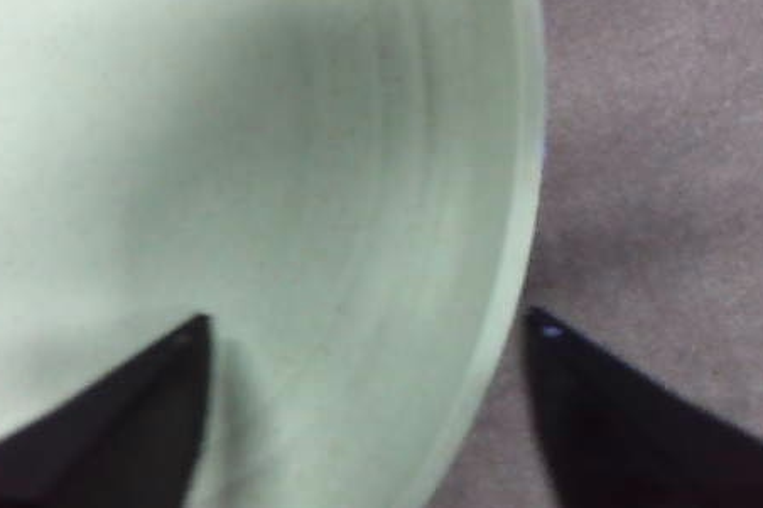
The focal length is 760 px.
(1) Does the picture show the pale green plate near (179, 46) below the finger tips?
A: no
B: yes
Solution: A
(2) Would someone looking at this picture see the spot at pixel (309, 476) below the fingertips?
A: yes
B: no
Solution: A
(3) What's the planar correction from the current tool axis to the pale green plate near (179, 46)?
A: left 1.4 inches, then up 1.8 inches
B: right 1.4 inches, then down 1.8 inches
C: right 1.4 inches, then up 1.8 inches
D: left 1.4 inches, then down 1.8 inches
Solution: A
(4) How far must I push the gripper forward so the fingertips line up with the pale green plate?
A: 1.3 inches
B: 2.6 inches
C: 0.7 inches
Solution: A
